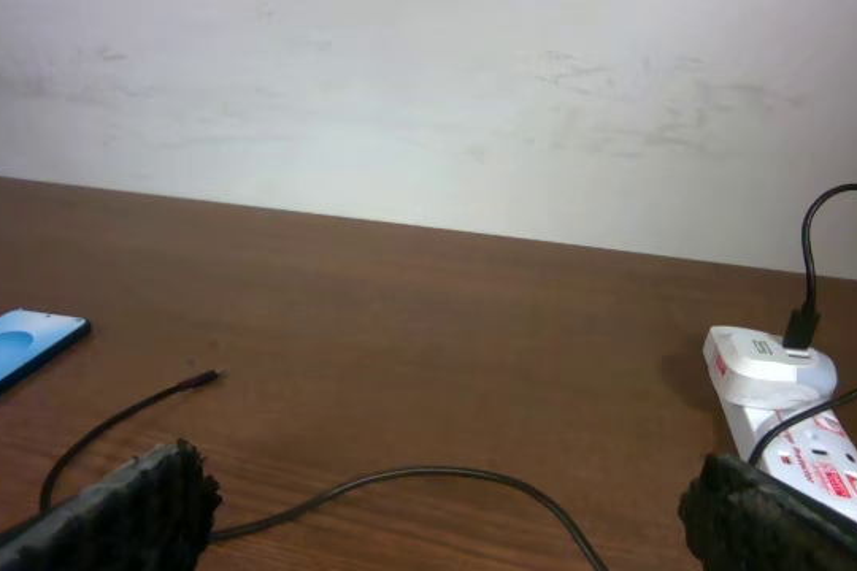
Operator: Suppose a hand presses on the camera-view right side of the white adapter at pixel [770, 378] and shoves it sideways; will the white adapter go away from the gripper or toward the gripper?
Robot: Toward the gripper.
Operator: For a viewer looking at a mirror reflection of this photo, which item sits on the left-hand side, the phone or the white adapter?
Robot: The white adapter.
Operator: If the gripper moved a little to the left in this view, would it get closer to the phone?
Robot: Yes.
